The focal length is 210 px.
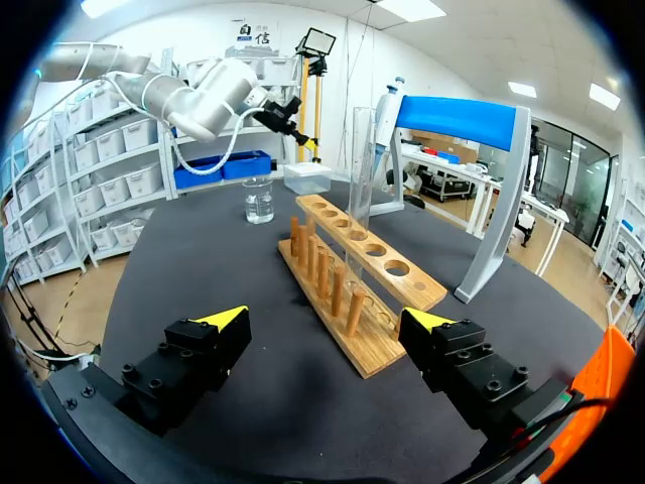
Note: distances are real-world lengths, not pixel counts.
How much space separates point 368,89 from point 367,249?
299.3cm

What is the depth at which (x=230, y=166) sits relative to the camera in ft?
5.00

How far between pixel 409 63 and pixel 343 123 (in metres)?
1.77

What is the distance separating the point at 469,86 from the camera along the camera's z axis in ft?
10.55

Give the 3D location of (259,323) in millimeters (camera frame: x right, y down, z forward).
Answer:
(-74, 97, 212)

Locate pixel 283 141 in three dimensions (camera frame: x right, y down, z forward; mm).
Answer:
(-470, -1020, 2135)

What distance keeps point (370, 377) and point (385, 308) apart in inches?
3.23

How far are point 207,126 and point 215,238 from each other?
0.21 metres

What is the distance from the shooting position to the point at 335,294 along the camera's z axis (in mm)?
197

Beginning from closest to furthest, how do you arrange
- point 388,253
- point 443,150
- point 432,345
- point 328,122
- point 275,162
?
point 432,345 < point 388,253 < point 275,162 < point 328,122 < point 443,150

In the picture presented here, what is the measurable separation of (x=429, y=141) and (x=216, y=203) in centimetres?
325.9

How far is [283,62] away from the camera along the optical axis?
1.35m

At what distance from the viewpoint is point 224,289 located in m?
0.25

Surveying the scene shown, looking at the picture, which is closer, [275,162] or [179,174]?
[179,174]

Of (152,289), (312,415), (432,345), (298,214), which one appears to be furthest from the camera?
(298,214)

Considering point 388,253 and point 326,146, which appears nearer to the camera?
point 388,253

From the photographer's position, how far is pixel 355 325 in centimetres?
17.8

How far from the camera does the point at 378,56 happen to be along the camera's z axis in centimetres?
216.5

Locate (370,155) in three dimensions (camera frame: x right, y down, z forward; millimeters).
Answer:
(37, -67, 168)

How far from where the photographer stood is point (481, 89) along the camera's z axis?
10.710 feet

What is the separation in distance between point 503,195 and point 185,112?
51.4cm

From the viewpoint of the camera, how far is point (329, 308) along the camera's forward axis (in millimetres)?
221
